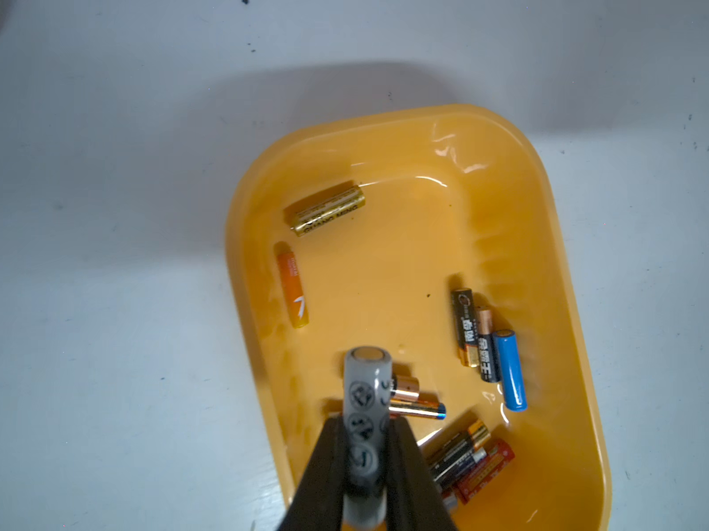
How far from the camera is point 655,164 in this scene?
25.0cm

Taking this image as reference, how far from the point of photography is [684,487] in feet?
0.830

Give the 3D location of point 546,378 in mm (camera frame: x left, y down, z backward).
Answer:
(-118, 65, -178)

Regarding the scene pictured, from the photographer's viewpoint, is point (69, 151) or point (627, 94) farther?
point (627, 94)

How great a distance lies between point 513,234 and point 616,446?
0.208 metres

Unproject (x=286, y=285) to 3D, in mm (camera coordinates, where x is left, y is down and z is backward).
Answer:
(41, 11, -182)

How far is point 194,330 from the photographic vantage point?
0.183 m

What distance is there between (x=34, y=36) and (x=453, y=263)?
0.276 metres

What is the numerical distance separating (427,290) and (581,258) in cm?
13.9

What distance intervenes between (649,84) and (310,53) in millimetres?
296

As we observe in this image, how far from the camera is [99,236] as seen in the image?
0.174 metres

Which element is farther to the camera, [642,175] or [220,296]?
[642,175]

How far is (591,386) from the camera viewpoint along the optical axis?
0.513ft

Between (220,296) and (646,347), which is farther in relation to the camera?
(646,347)

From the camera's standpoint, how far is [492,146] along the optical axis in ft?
0.529

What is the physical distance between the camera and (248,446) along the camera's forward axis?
7.37 inches

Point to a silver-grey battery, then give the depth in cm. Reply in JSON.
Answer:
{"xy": [366, 395], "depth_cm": 8.6}

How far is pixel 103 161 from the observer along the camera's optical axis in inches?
6.89
